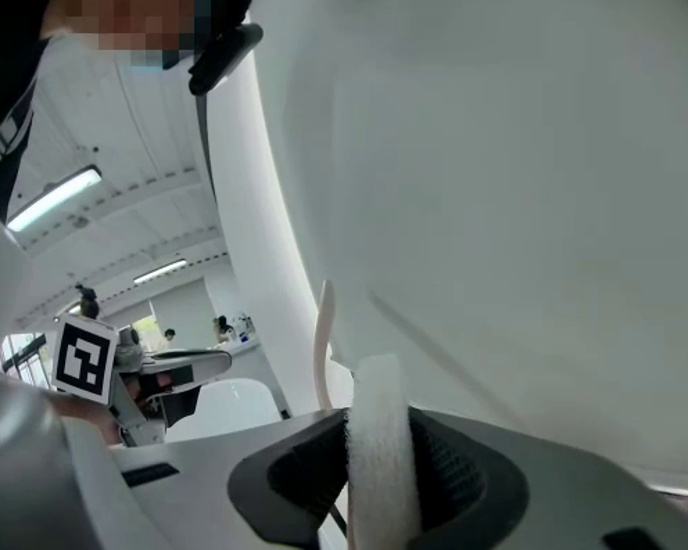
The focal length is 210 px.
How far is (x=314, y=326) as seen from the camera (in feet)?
1.945

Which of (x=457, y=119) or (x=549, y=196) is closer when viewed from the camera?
(x=549, y=196)

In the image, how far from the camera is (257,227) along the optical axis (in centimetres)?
57.7

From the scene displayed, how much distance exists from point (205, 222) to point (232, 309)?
296.0cm

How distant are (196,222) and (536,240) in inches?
187.05

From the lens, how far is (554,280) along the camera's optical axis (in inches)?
3.66

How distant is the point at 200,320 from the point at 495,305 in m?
7.029

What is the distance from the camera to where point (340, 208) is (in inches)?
12.44

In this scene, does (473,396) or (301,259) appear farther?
(301,259)

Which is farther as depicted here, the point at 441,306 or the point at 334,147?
the point at 334,147

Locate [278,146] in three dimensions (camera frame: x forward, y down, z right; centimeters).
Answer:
(52.1, -34.2, -18.0)

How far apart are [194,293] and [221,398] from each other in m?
6.079

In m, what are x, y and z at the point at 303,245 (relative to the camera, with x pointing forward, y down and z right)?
(0.551, -0.076, -0.106)

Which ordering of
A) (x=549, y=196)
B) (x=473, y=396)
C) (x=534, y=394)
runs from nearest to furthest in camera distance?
(x=549, y=196) → (x=534, y=394) → (x=473, y=396)

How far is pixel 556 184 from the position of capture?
80 mm

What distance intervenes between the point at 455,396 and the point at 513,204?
0.208m

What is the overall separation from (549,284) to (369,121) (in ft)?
0.750

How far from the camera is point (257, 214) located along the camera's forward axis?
22.90 inches

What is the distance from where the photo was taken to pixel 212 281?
5877 mm

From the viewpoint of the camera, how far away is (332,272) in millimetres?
416

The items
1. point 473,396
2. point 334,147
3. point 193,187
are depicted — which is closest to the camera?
point 473,396

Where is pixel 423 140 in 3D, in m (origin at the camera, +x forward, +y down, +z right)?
(0.156, -0.115, 0.063)

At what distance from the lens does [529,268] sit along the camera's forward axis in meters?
0.107
